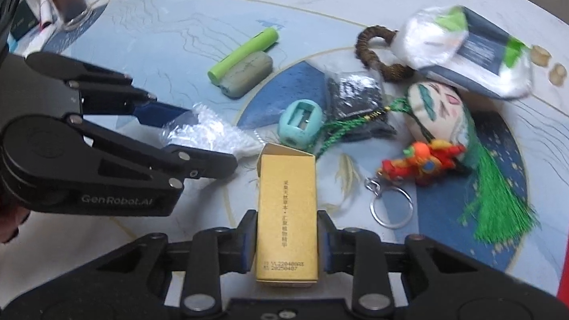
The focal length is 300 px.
Would a gripper entering from the left border of the photo reach the green tassel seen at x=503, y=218 sooner than one entering from the right border? No.
Suppose the photo fades out column by column, beginning on the right. Is the green tassel gone before the middle of the picture? Yes.
